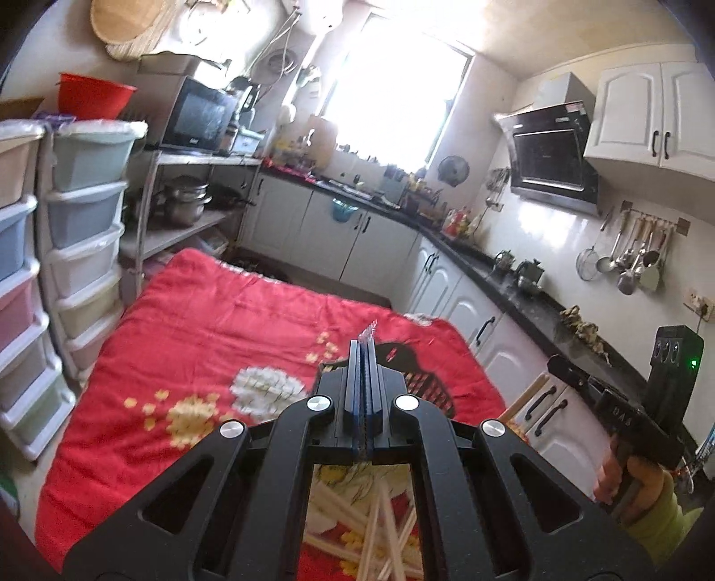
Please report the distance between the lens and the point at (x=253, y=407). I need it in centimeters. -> 32.3 cm
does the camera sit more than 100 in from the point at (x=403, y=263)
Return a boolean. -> false
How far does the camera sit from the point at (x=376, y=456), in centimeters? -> 6.6 cm
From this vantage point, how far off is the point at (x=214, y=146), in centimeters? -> 96.3 cm
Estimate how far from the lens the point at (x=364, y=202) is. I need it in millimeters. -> 1870 mm
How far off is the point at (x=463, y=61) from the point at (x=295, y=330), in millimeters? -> 3012 mm
